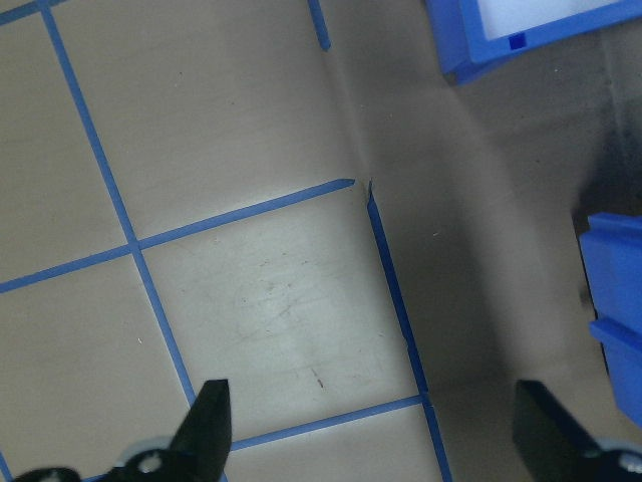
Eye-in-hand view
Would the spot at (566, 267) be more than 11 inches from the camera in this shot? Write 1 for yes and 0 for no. 1
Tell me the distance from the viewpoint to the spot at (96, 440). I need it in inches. Approximately 20.2 inches.
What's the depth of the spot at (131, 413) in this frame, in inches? It's 19.8 inches away.
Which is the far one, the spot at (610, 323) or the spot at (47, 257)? That would be the spot at (47, 257).
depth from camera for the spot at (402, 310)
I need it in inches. Roughly 18.4 inches from the viewpoint.
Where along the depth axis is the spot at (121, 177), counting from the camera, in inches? That's 18.0 inches.
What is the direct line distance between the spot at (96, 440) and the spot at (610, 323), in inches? Straight line: 21.0 inches.
